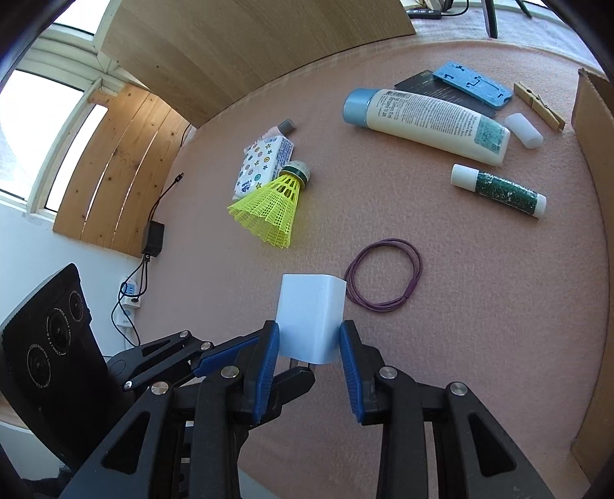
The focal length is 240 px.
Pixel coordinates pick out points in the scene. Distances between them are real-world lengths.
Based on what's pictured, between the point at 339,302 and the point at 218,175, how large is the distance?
30.6 centimetres

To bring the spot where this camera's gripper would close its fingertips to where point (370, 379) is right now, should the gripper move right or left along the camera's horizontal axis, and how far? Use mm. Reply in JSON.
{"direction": "right", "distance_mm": 21}

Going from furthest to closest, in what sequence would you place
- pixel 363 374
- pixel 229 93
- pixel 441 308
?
1. pixel 229 93
2. pixel 441 308
3. pixel 363 374

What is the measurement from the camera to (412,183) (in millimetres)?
156

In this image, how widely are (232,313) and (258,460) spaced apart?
16.2 centimetres

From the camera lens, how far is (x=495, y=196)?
0.11 m

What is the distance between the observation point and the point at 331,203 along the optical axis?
19.5 cm

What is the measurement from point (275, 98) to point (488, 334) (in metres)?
0.40

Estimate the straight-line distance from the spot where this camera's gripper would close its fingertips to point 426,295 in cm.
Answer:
7.7

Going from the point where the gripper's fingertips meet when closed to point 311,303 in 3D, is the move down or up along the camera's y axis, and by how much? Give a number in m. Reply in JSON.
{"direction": "up", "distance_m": 0.018}

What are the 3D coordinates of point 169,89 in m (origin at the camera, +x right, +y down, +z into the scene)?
(-0.327, -0.417, 0.366)

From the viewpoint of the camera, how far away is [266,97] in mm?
324

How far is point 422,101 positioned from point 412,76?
8.2cm

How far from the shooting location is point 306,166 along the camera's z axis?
206 mm

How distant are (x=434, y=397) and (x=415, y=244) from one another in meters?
0.10

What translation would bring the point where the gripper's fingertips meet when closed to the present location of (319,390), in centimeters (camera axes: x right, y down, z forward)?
(0.7, 5.8, 3.4)

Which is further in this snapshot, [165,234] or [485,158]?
[165,234]

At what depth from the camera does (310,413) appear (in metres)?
0.16

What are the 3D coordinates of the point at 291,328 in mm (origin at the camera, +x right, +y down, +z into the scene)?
(-9, 33, 122)

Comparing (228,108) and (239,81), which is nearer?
(239,81)

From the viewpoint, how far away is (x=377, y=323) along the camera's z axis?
0.498 ft

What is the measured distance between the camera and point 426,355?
127 millimetres

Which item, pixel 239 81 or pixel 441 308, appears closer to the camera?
pixel 441 308

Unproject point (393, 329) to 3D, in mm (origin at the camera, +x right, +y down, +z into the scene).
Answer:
(55, 41, 144)

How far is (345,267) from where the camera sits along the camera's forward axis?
6.90 inches

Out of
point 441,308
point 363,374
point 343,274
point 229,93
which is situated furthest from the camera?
point 229,93

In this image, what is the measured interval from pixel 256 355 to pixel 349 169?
0.17 meters
